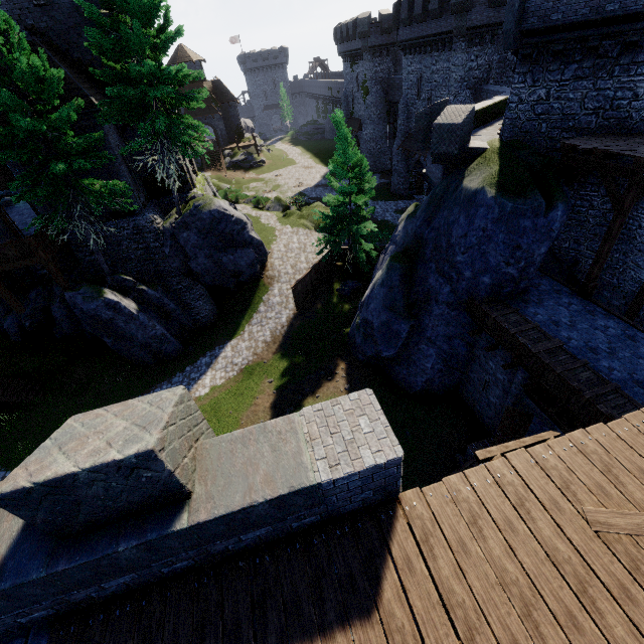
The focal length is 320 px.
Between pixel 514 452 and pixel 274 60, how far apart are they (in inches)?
3901

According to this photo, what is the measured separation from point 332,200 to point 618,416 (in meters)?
18.8

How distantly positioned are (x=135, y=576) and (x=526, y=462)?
193 inches

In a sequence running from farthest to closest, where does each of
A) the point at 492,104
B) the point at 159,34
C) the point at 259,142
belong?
the point at 259,142 → the point at 492,104 → the point at 159,34

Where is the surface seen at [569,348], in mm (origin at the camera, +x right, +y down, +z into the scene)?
(8217, 887, 10711)

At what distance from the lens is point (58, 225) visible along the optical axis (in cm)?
1578

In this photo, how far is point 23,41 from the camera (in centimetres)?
1293

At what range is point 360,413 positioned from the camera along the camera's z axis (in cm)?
400

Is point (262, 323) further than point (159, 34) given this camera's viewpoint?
Yes

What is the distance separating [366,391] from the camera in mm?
4238

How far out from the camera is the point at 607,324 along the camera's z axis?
1132 cm

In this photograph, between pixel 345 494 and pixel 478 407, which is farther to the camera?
pixel 478 407

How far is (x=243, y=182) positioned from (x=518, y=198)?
151ft

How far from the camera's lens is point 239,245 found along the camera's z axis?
22.2m

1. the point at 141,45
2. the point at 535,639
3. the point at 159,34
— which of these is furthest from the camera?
the point at 159,34

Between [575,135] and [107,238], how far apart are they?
81.5 feet

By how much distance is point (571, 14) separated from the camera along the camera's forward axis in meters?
10.4

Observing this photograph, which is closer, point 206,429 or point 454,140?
point 206,429

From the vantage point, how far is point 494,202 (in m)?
12.3

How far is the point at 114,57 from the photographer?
1459 centimetres

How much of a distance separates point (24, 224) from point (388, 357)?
27.1 meters

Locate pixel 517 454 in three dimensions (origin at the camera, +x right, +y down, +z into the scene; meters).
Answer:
(2.64, 1.78, 4.34)

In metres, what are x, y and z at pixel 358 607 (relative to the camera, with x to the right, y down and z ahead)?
(0.38, 2.97, 3.35)
